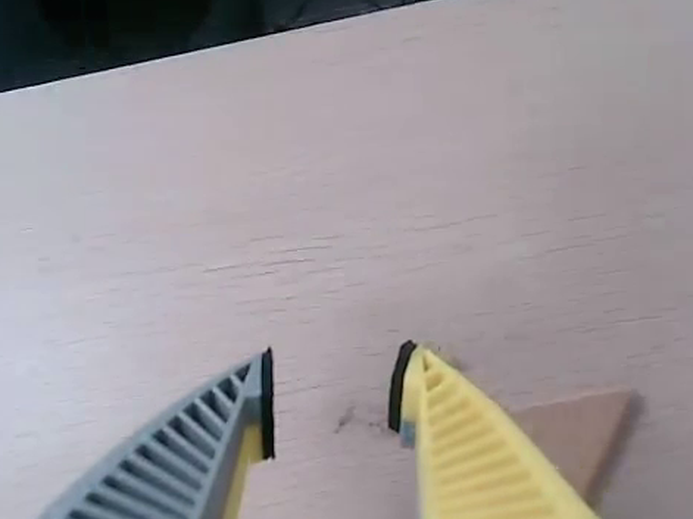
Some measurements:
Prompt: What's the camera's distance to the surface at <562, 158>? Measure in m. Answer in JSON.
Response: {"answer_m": 0.186}

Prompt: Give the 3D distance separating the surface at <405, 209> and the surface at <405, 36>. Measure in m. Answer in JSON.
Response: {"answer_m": 0.058}

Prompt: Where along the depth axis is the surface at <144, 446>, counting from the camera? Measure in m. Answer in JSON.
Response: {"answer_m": 0.096}

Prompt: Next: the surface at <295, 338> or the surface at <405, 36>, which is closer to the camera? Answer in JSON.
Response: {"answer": "surface at <295, 338>"}

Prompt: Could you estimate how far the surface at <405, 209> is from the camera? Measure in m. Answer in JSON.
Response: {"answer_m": 0.184}

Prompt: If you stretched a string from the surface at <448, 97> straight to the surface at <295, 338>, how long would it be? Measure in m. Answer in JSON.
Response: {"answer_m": 0.082}

